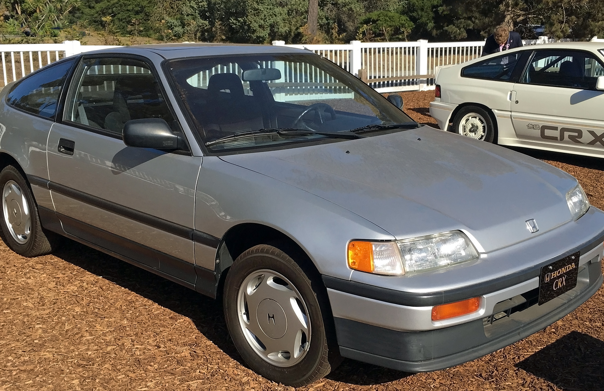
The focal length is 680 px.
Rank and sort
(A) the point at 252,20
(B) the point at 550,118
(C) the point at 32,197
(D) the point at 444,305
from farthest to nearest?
(A) the point at 252,20 > (B) the point at 550,118 > (C) the point at 32,197 > (D) the point at 444,305

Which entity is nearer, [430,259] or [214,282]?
[430,259]

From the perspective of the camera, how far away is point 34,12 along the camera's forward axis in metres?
42.7

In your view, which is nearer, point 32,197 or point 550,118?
point 32,197

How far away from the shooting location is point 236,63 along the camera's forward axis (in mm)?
4335

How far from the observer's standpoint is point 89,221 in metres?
4.47

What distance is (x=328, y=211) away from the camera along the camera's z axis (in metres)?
3.11

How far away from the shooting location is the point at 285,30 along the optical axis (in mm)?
38959

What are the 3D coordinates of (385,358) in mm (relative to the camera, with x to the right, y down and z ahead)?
(362, 713, 2973)

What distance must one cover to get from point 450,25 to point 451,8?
4.17 m

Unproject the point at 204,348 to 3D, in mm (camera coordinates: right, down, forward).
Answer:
(-557, 875, 3867)

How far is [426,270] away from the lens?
2949 millimetres

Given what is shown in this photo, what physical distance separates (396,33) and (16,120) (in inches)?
1598

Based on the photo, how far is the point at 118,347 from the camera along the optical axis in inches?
154

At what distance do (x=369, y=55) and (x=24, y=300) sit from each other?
1377 centimetres

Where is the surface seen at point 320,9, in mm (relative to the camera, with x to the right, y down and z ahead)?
(1295, -13283, 48649)

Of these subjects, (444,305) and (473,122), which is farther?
(473,122)

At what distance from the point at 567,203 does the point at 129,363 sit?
252 centimetres

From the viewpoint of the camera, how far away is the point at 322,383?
346 cm

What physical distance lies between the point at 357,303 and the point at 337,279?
5.4 inches

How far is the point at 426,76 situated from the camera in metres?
17.7

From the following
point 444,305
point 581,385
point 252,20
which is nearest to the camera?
point 444,305

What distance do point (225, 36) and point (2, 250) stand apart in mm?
36612
